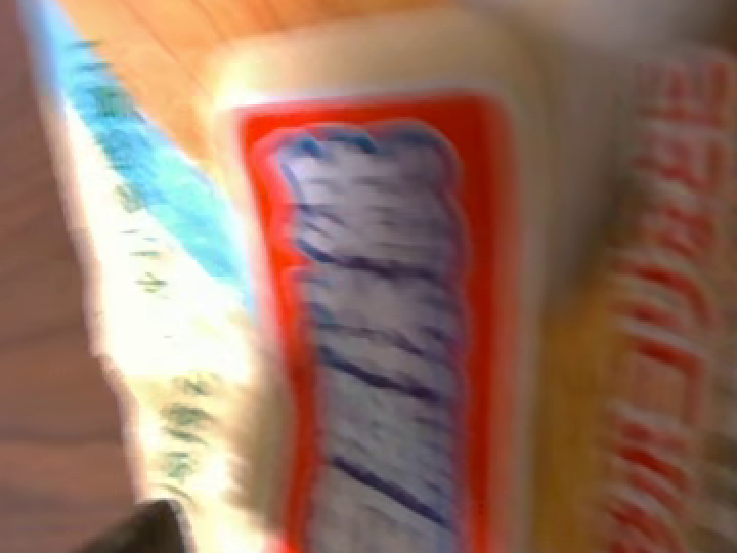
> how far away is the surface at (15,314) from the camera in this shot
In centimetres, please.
20.2
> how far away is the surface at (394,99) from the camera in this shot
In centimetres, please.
7.0
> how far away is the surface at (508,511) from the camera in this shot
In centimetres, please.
6.9
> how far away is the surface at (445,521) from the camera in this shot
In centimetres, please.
7.7
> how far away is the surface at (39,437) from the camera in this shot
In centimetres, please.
20.4
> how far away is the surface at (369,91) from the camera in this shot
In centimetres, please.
7.2
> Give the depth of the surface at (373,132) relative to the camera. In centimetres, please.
7.4
